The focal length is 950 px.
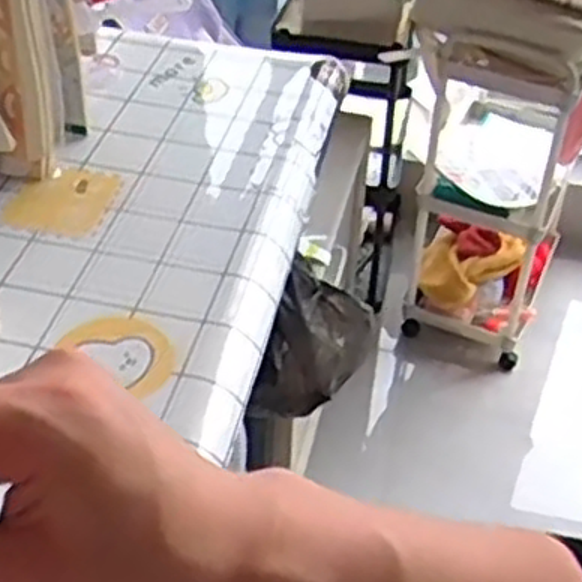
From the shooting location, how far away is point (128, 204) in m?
0.757

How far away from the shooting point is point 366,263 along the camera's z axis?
5.575ft

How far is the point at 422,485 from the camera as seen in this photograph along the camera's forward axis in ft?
5.850

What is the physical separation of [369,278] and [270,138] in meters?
0.913

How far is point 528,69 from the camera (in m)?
1.346

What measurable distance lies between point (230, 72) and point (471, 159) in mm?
758

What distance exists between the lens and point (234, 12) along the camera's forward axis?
5.471ft

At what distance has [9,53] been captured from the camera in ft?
2.305

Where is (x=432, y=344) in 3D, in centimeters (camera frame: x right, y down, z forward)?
(26.1, 9.8, 174.7)

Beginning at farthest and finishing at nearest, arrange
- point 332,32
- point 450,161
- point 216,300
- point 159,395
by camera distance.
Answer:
point 450,161, point 332,32, point 216,300, point 159,395

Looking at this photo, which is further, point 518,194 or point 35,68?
point 518,194

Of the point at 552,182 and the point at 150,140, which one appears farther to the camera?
the point at 552,182

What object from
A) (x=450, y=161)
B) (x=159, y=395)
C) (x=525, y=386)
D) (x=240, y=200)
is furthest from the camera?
(x=525, y=386)

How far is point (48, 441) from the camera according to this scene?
29.5 cm

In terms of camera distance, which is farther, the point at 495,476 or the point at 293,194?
the point at 495,476

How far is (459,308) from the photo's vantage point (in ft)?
5.555

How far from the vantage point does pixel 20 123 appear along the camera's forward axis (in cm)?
74.2

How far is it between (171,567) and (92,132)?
571 mm

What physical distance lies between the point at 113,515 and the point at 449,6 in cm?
116.9

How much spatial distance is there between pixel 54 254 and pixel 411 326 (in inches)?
43.52

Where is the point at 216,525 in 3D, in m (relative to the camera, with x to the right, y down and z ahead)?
(-0.025, 0.078, 0.327)

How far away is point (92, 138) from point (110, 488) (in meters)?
0.563

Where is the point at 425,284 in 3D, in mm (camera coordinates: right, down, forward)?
(241, -12, 1701)
